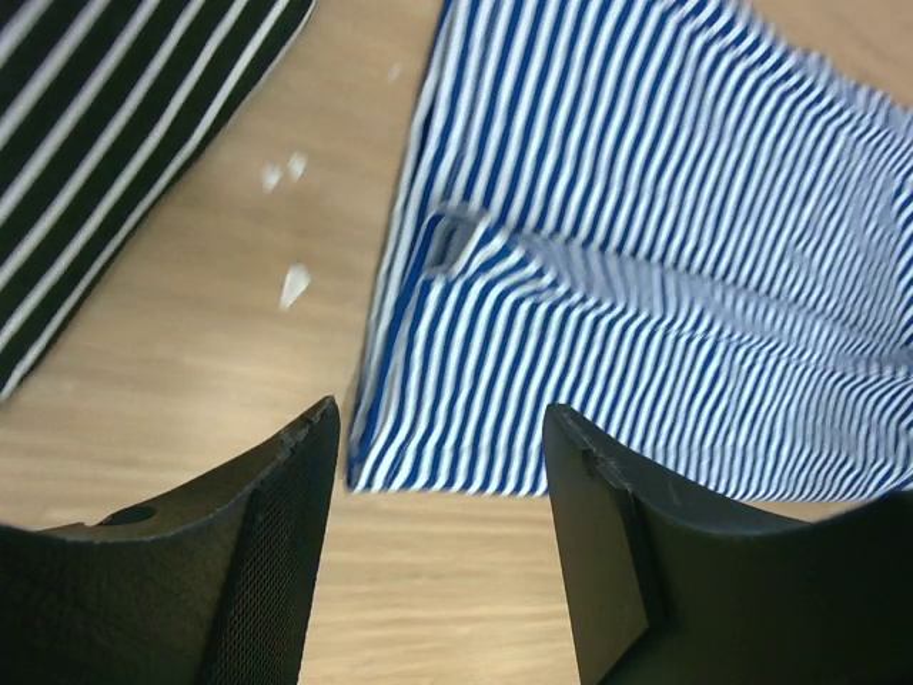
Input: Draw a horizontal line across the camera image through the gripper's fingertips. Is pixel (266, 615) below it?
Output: Yes.
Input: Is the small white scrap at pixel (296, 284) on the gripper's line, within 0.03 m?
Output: No.
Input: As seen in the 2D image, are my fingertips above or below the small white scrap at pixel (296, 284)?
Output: Below.
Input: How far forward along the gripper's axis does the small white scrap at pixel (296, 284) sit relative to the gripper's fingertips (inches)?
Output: 3.0 in.
